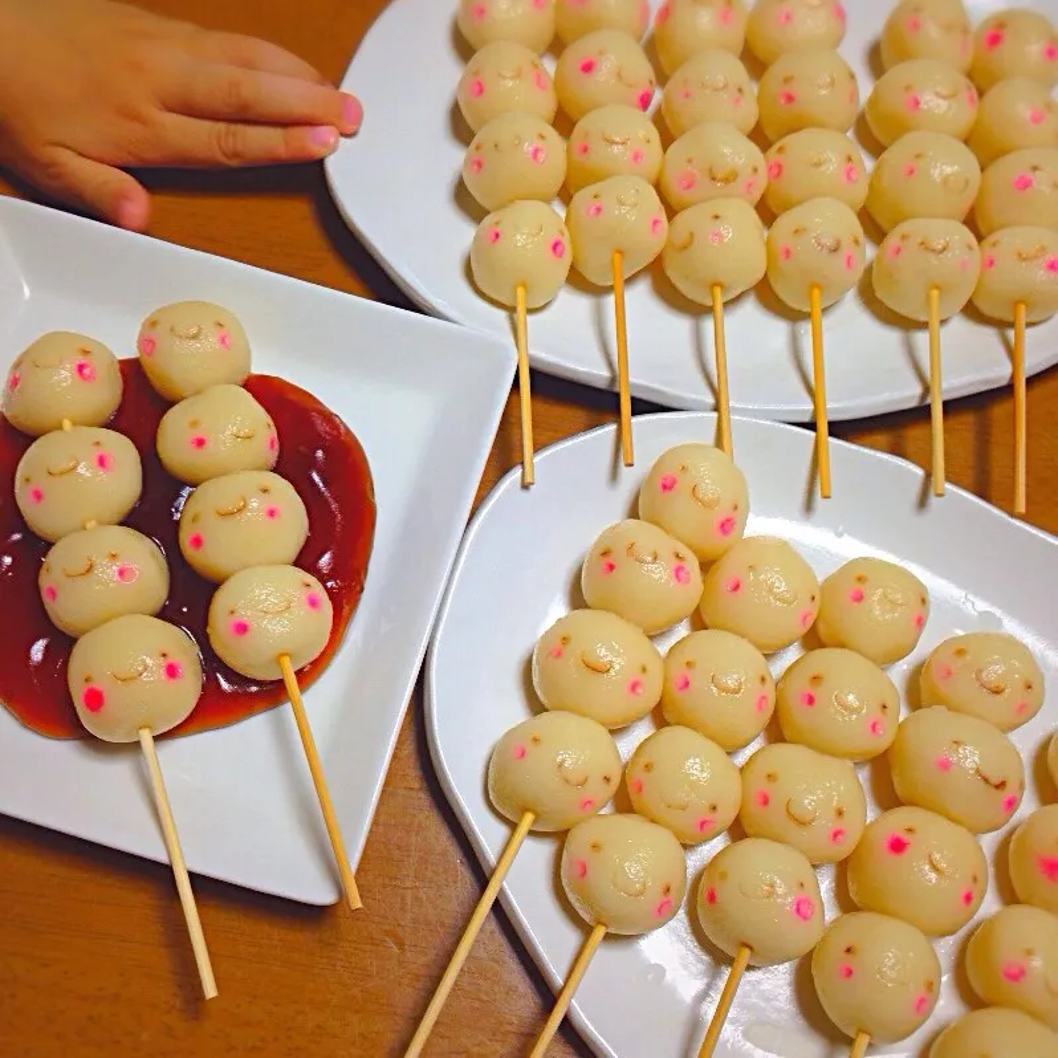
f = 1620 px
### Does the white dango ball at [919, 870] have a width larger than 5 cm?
nope

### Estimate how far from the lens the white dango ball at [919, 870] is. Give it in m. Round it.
approximately 0.36 m

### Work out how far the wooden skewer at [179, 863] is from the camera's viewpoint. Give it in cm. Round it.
approximately 36 cm

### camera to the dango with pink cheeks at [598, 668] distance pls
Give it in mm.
approximately 373 mm

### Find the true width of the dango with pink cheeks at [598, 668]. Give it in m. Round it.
approximately 0.03 m

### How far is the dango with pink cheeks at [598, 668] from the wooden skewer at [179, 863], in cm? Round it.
approximately 10 cm

